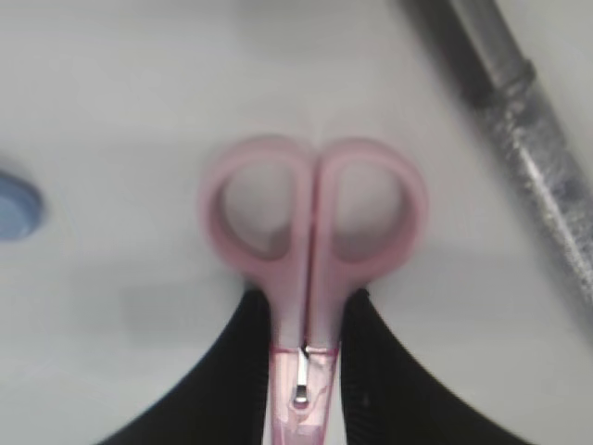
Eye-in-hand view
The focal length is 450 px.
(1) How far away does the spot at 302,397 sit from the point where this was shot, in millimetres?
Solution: 119
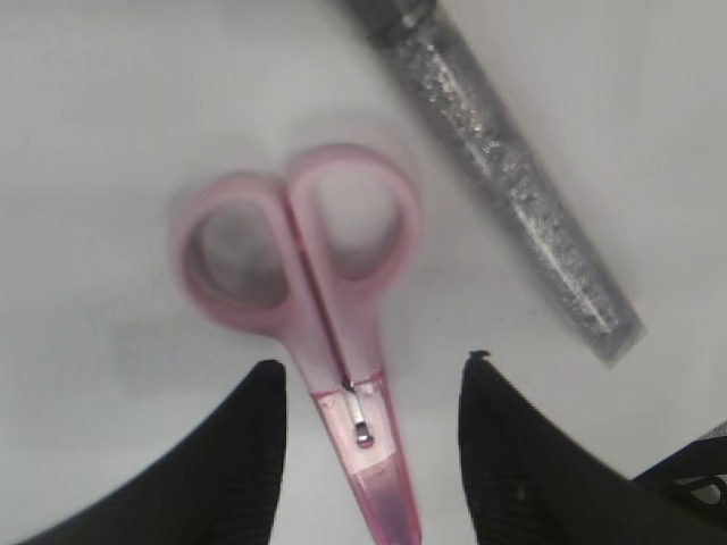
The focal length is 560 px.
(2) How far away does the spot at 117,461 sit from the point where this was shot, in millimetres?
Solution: 138
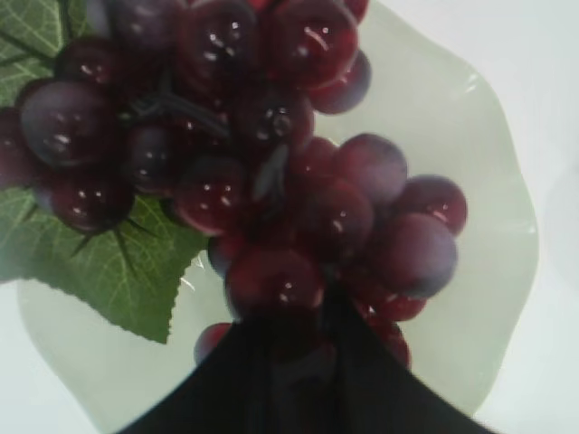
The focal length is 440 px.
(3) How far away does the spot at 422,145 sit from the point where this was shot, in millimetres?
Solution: 242
